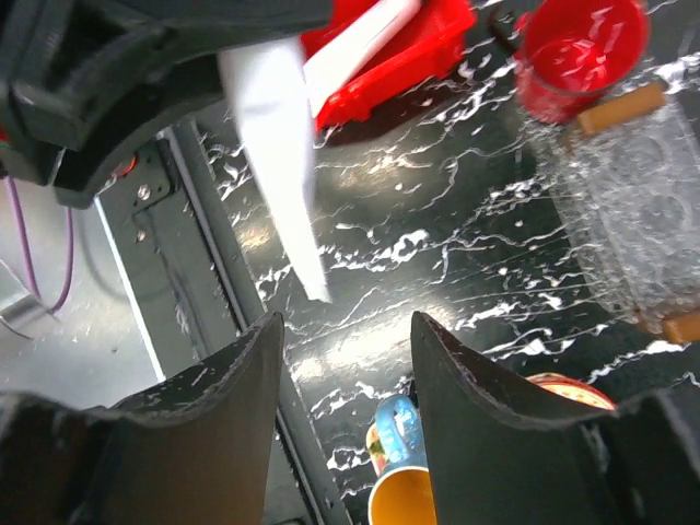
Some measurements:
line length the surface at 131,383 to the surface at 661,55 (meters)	0.681
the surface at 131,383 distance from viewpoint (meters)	0.548
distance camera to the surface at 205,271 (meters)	0.515
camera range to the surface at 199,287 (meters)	0.517
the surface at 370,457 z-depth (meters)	0.464
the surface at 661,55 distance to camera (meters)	0.385
